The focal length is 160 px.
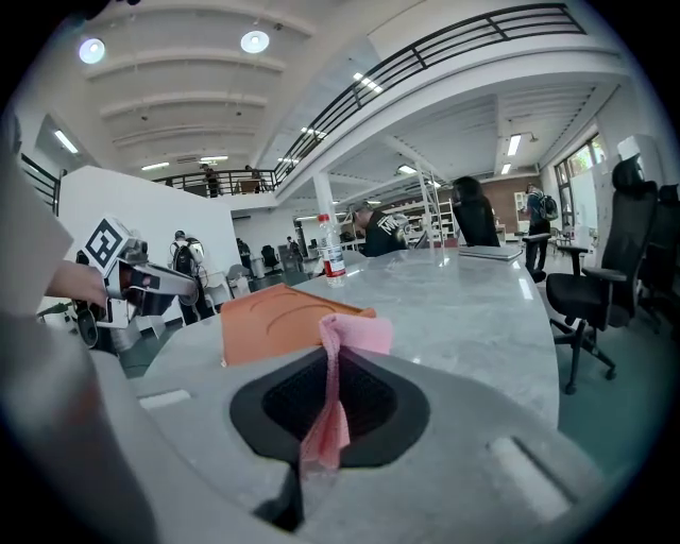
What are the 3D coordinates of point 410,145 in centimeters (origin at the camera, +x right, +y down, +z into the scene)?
(155.3, -258.2, 270.1)

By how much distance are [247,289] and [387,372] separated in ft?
11.114

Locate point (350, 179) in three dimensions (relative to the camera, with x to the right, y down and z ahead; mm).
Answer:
(389, -2548, 4234)

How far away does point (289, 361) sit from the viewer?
81 mm

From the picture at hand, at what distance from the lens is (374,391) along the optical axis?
0.220 feet

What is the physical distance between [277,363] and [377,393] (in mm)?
54

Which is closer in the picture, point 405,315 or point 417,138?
point 405,315

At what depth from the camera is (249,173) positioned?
14.092 feet

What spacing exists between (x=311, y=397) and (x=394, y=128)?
289.5cm

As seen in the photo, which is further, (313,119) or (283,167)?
(283,167)

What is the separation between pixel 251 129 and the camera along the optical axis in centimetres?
321.7

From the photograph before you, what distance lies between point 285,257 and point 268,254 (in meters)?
0.562

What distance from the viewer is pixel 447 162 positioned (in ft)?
10.881

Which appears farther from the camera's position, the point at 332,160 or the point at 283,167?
the point at 283,167

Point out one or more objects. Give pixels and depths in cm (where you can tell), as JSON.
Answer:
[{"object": "pink cloth", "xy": [364, 334]}, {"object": "box", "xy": [278, 313], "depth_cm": 20.6}]

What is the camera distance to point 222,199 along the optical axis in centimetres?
373.7

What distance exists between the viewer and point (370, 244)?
1231 mm

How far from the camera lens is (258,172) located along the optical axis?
4.272 meters
